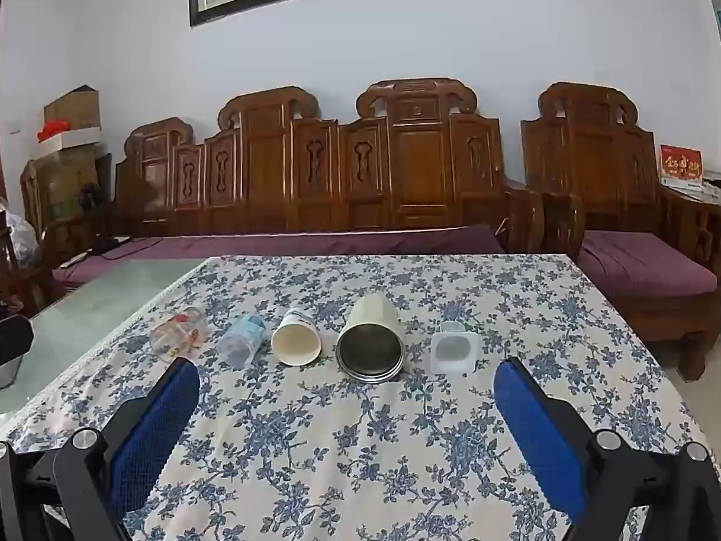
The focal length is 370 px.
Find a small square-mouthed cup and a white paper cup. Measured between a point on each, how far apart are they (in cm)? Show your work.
Small square-mouthed cup: pixel (451, 351), depth: about 46.2 cm
White paper cup: pixel (295, 338), depth: about 51.5 cm
Offset across the image: about 21.5 cm
Depth offset = 51.5 - 46.2 = 5.3 cm
Total distance = sqrt(offset across the image^2 + depth offset^2) = sqrt(21.5^2 + 5.3^2) = 22.1 cm
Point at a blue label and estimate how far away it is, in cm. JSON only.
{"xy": [241, 338], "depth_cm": 51.4}
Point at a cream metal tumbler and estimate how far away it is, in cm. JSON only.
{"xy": [370, 343], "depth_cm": 48.5}
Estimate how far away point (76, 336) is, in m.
0.624
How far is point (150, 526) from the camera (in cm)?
25.3
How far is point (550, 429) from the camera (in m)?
0.074
